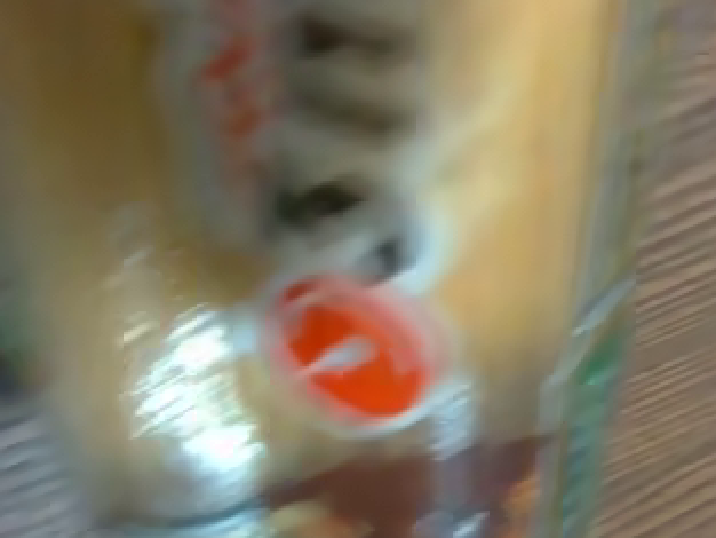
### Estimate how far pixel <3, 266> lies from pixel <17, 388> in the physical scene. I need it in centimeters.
Roughly 1.9 centimeters.

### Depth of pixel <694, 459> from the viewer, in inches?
Roughly 6.9 inches.

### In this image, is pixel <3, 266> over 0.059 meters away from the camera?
Yes.

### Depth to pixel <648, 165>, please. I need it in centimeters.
Roughly 12.7 centimeters.

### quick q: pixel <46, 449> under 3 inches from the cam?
No.

